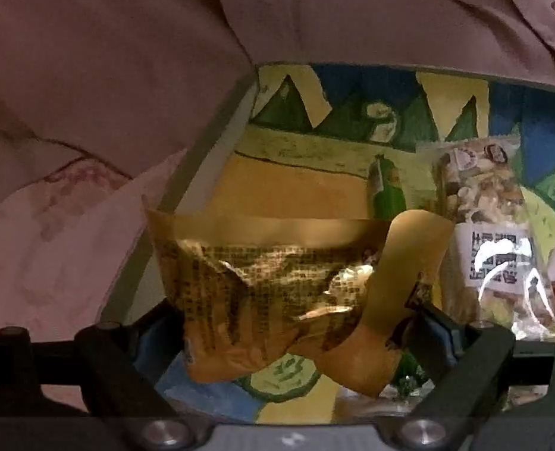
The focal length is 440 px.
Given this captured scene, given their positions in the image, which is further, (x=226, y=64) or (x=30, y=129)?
(x=226, y=64)

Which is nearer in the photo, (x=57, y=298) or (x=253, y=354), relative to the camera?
(x=253, y=354)

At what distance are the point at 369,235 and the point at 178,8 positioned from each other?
1.073 ft

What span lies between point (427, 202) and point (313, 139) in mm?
94

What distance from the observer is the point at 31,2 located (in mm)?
277

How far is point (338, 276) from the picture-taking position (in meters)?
0.121

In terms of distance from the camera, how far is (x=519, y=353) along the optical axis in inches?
3.28

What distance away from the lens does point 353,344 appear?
4.99 inches

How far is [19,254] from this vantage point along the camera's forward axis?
25.0 centimetres

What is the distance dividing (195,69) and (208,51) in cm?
2.3

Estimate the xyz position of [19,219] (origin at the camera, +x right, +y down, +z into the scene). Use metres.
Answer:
(-0.181, -0.001, 0.272)

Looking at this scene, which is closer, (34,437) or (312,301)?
(34,437)

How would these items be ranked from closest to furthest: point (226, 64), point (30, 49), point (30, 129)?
1. point (30, 49)
2. point (30, 129)
3. point (226, 64)

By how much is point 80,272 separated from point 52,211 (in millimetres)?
66

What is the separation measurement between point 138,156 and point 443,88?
0.232 metres

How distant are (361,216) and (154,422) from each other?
0.201 metres

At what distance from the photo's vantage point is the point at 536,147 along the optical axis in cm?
26.5

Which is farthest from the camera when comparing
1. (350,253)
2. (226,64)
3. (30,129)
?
(226,64)

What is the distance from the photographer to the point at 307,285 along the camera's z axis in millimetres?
121

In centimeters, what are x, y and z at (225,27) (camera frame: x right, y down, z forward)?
(-5.1, -18.7, 38.7)

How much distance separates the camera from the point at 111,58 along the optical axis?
340 mm

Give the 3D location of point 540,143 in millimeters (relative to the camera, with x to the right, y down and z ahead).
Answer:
(185, -56, 267)

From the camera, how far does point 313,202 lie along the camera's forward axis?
26.1cm
